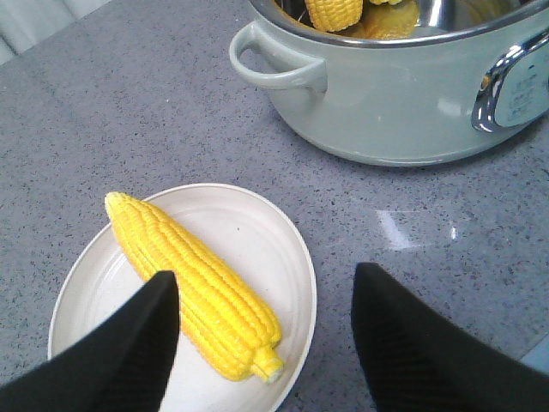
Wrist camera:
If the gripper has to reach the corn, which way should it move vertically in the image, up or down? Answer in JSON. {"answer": "down"}
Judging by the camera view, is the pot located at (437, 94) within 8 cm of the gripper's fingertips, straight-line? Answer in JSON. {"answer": false}
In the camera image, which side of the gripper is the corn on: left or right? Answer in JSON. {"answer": "left"}
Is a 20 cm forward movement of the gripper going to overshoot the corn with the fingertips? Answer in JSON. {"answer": true}
